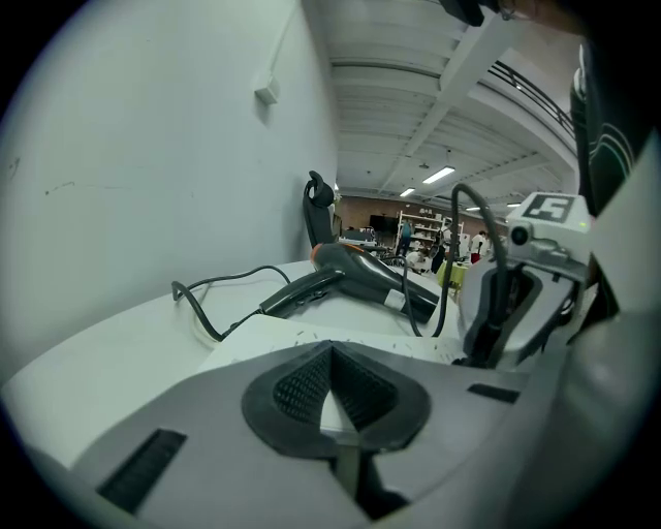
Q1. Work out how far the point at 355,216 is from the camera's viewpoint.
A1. Approximately 162.8 in.

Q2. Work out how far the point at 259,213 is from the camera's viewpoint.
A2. Approximately 20.5 in.

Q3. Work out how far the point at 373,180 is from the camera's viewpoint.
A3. Approximately 156.0 in.

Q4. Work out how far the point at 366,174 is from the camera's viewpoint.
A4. Approximately 152.0 in.

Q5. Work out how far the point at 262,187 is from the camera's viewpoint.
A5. Approximately 20.1 in.

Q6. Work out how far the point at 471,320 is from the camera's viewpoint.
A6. Approximately 3.0 in.

